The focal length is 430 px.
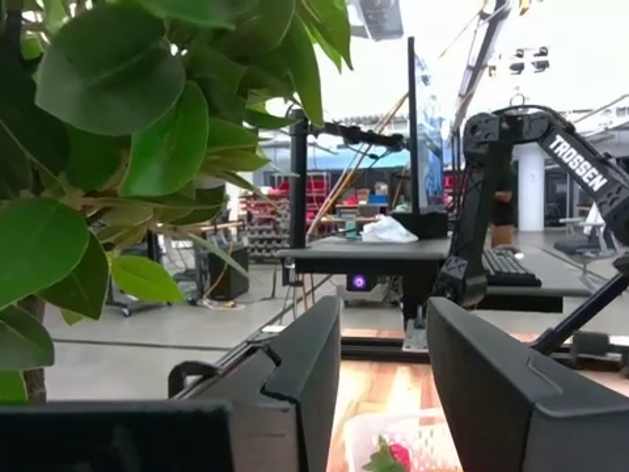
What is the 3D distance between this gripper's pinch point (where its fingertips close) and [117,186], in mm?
78

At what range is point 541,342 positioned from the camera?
65.7cm

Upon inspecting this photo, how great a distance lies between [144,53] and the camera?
8.8cm

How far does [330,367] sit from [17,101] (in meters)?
0.089

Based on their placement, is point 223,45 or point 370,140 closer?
point 223,45

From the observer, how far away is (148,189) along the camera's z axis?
84 millimetres

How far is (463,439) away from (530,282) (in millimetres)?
920

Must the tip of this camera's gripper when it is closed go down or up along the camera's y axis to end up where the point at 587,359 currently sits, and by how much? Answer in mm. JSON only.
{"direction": "down", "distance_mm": 175}

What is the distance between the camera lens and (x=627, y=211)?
0.493 meters

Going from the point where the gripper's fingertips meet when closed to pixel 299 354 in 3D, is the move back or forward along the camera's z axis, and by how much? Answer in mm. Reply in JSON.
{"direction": "back", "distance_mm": 36}

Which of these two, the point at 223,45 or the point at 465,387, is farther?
the point at 223,45

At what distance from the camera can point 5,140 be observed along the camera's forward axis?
106 millimetres

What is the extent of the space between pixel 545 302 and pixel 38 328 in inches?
37.84

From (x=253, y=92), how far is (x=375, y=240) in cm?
104.7

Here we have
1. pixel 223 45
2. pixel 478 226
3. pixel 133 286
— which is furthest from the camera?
pixel 478 226

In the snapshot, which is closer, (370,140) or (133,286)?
(133,286)

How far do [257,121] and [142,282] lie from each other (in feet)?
0.307

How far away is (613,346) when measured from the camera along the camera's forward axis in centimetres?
62.6

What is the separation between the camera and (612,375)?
60.3 cm

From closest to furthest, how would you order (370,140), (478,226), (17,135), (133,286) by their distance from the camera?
(17,135) < (133,286) < (478,226) < (370,140)

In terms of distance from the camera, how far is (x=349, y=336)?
2.571 ft

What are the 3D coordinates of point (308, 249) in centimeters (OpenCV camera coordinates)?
(-1.3, 3.6, 110.2)

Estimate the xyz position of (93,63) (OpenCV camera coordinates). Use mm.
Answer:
(-38, -30, 76)

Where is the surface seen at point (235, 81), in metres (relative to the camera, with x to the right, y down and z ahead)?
(-0.022, -0.043, 0.119)

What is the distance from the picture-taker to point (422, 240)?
1120 millimetres

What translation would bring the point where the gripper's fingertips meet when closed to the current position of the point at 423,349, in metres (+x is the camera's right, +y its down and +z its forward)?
(0.168, 0.172, 0.598)

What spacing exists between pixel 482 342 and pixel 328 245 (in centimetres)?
109.0
